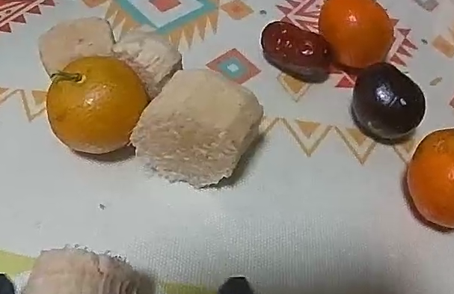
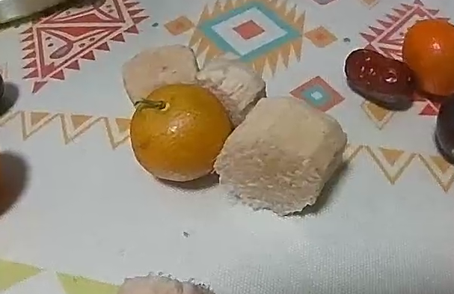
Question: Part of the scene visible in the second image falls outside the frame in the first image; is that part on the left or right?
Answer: Left

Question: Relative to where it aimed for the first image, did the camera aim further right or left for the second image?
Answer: Left

